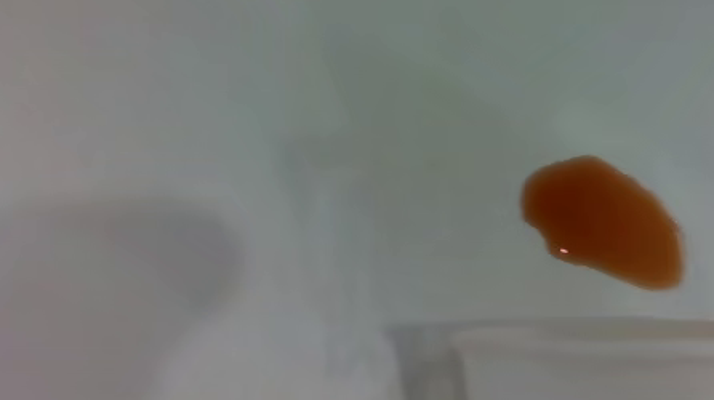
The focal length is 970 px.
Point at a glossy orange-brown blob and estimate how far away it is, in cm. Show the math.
Location: (602, 223)
Edges: (522, 189), (682, 245)
Apparent size = sqrt((682 - 522)^2 + (245 - 189)^2) = 170 px
Physical size ≈ 4.8 cm
Depth = focal length * physical size / apparent size = 970 * 4.8 / 170 = 27.4 cm
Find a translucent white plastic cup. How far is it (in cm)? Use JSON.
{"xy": [615, 397], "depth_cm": 25.5}
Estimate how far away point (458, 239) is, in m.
0.26
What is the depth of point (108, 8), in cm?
25.8
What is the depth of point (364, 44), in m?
0.27
